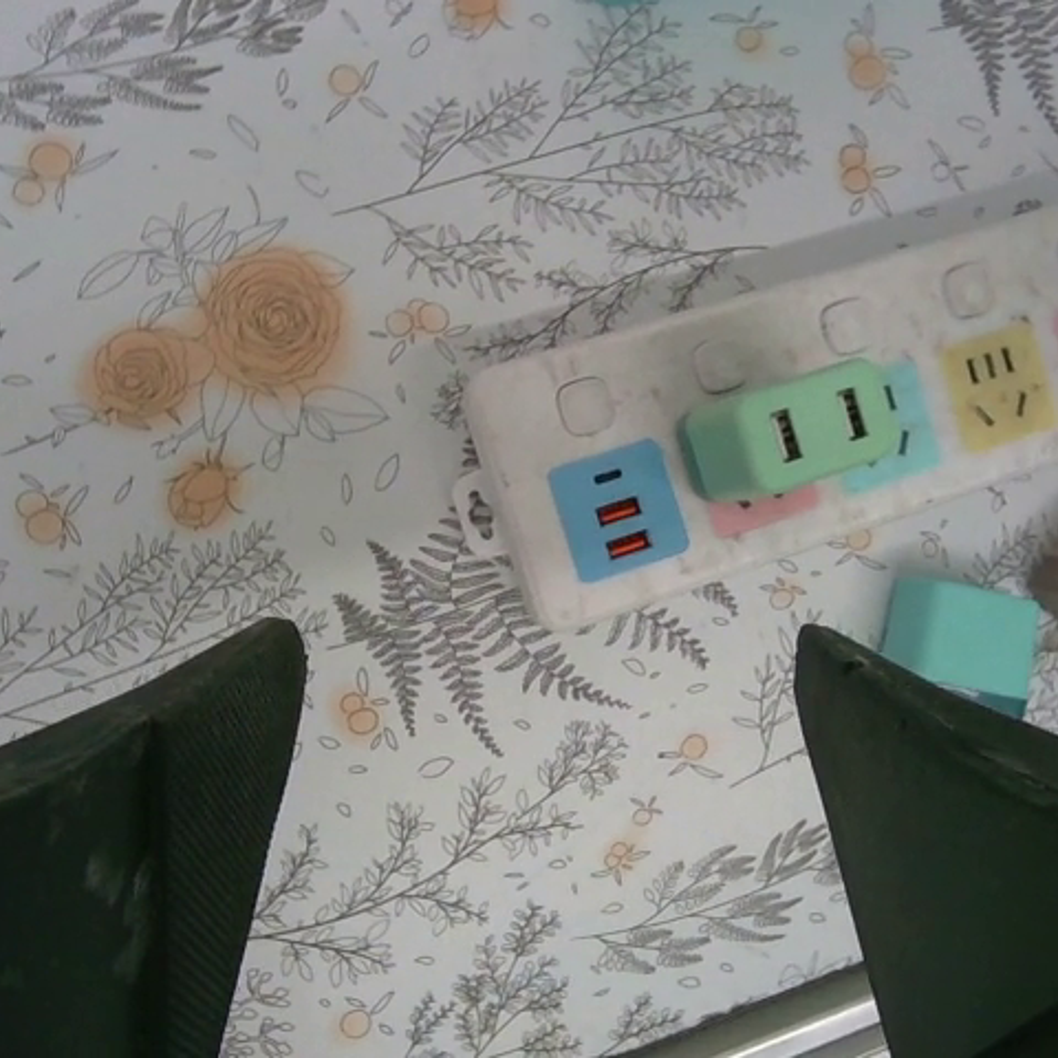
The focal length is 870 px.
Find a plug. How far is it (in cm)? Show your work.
Position in the image: (759, 441)
Edge pixels: (774, 384), (804, 484)
Size in the image = sqrt((804 - 774)^2 + (484 - 384)^2) = 104 px
True size: about 2.5 cm
Depth = focal length * true size / size in the image = 870 * 2.5 / 104 = 20.9 cm
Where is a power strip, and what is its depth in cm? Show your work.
Position in the image: (1034, 340)
Edge pixels: (835, 272), (904, 514)
Size in the image = sqrt((904 - 835)^2 + (514 - 272)^2) = 252 px
True size: about 7.5 cm
Depth = focal length * true size / size in the image = 870 * 7.5 / 252 = 25.9 cm
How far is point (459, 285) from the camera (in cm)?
27.0
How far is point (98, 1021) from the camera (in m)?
0.08
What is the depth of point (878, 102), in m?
0.29
